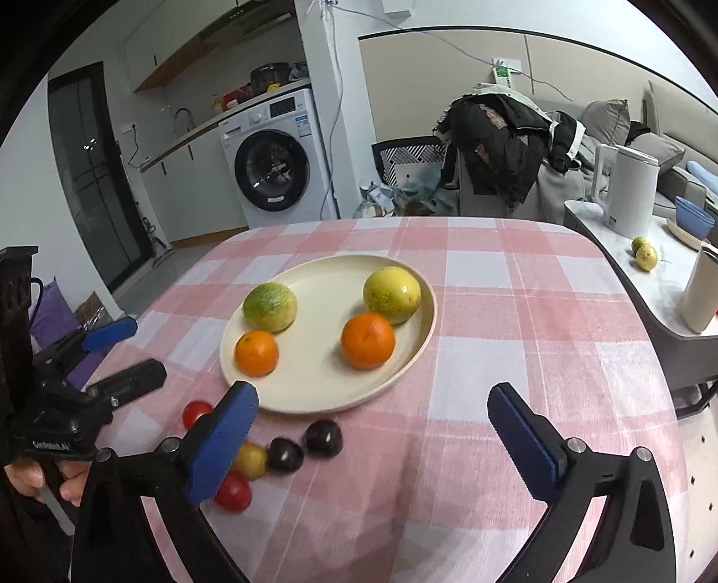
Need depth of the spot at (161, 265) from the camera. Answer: 198.7 centimetres
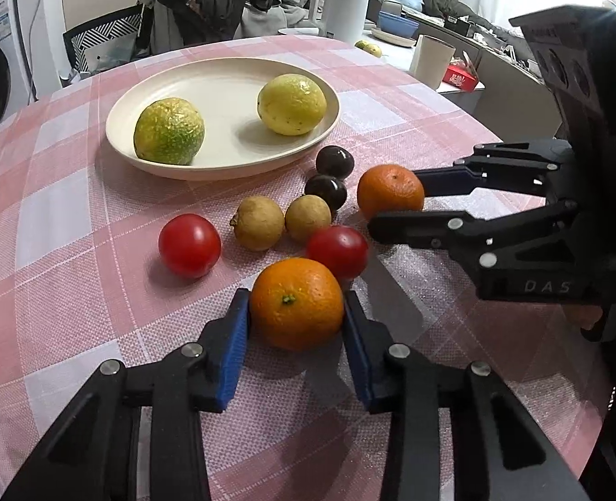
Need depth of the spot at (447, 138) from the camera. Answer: 30.2 centimetres
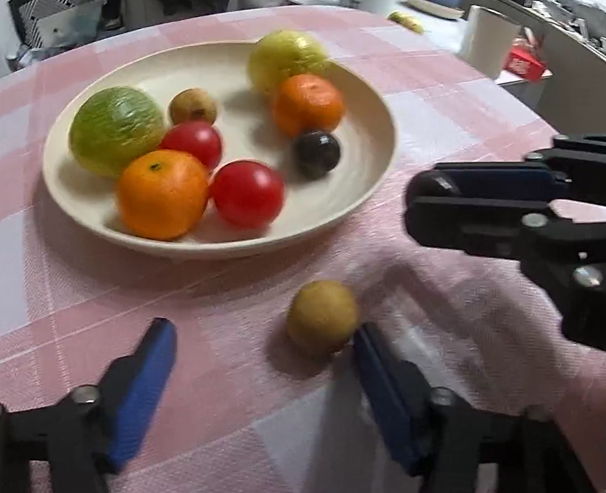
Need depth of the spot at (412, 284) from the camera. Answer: 17.5 centimetres
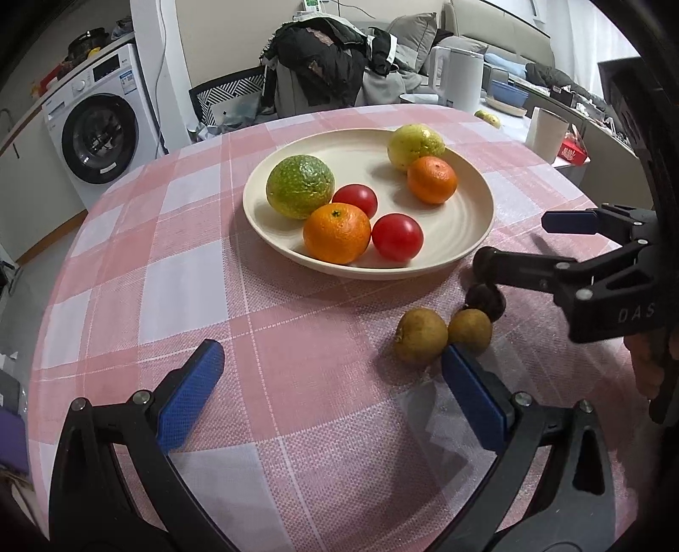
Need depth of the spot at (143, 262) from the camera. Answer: 21.9 centimetres
